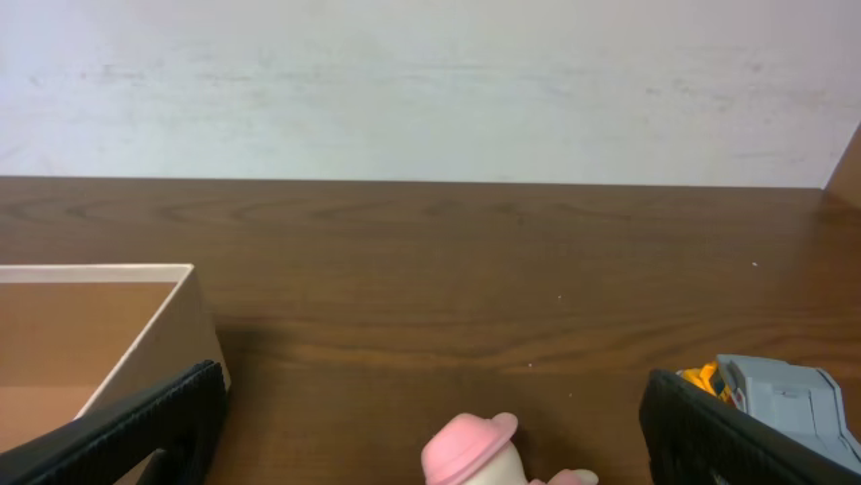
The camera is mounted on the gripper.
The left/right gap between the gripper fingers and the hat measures 0.020m right.
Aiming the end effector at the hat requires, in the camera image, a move down.
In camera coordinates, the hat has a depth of 0.216m.
